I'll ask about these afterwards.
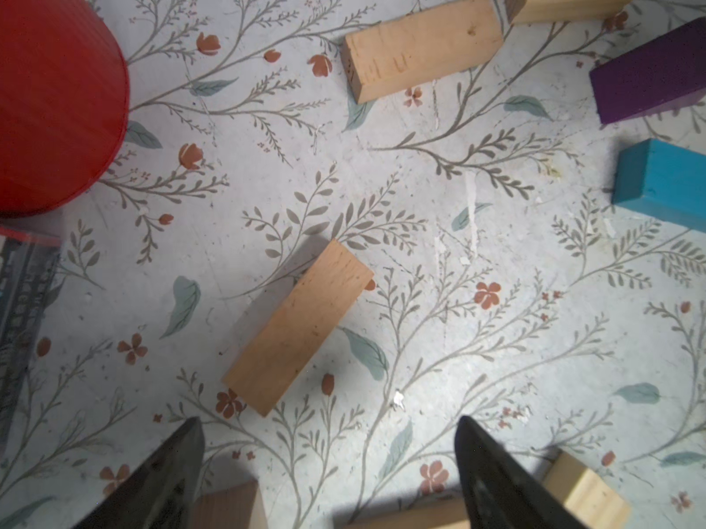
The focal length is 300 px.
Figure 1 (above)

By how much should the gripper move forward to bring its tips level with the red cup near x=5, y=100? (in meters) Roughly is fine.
0.04
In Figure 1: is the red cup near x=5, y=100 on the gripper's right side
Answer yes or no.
No.
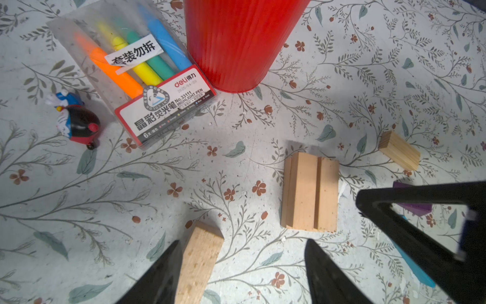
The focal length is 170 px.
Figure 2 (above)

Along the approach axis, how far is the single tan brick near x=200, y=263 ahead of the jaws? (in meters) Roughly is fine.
0.03
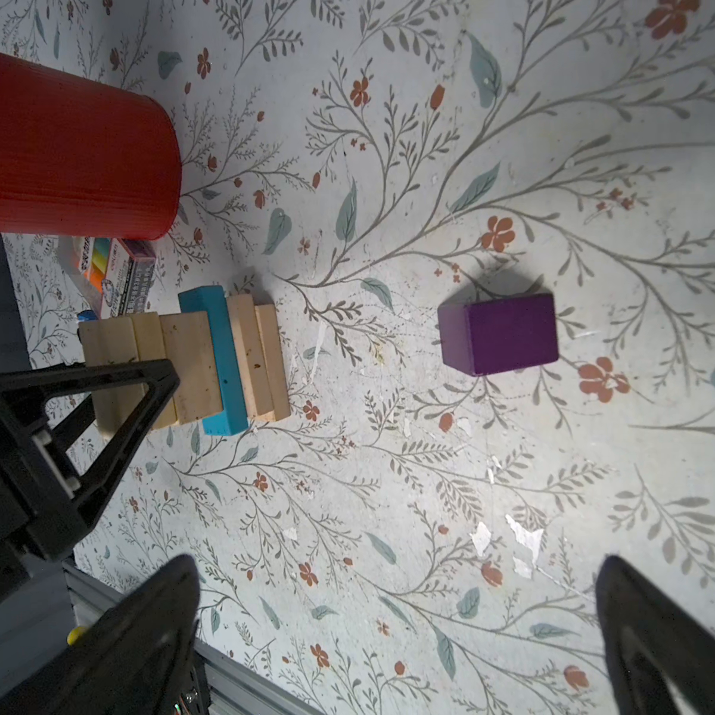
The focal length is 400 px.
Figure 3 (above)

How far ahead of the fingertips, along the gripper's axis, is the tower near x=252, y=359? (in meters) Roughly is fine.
0.17
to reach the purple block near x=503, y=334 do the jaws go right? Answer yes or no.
Yes.
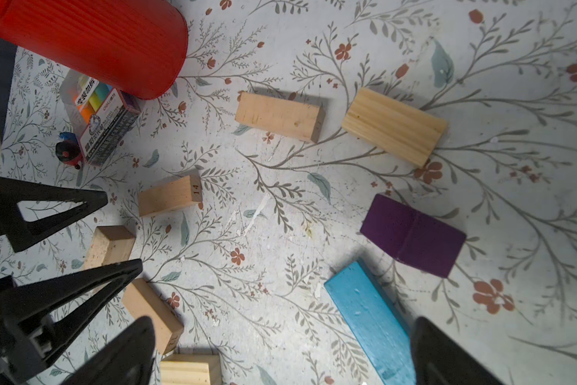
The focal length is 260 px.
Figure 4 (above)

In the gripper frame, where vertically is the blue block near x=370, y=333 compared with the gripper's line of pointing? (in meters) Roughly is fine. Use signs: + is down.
0.07
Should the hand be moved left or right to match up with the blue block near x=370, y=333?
right
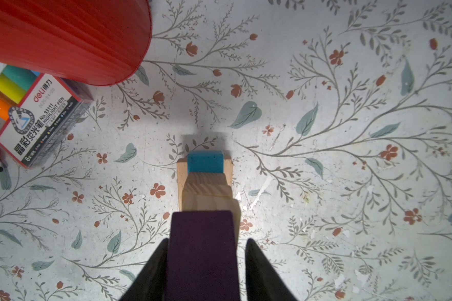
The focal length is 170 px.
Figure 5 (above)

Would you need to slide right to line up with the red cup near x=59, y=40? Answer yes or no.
No.
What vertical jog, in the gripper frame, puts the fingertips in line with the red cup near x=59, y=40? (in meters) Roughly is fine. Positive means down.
-0.10
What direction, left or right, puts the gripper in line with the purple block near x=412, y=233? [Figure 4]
right
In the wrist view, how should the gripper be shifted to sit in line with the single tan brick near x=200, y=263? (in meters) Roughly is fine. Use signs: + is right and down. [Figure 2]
-0.04, 0.06
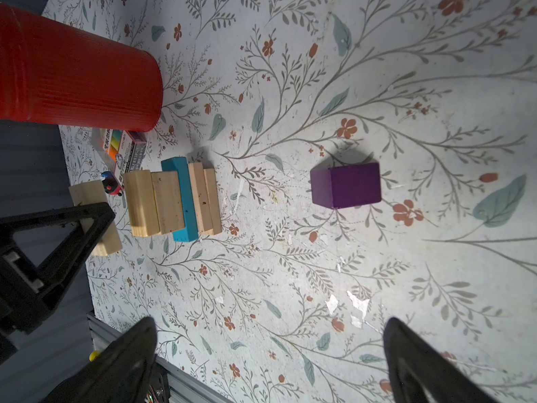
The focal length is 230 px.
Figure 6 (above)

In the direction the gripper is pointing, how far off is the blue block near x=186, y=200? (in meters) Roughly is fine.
0.17
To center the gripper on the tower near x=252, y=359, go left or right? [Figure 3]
left
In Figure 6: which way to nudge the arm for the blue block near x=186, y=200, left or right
left
